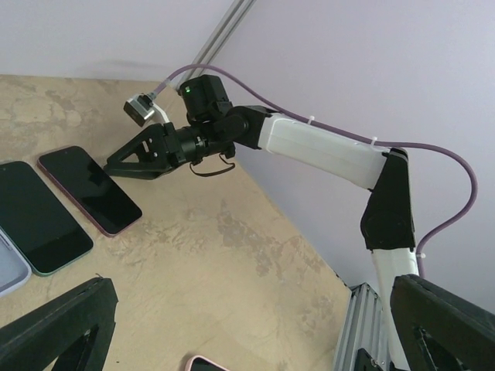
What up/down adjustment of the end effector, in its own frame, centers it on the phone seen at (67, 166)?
Down by 8.3 cm
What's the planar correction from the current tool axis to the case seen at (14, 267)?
Left by 24.4 cm; down by 13.5 cm
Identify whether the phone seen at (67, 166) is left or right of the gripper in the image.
Left
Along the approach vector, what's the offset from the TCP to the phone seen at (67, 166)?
About 31.5 cm
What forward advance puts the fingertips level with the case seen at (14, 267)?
About 16.8 cm
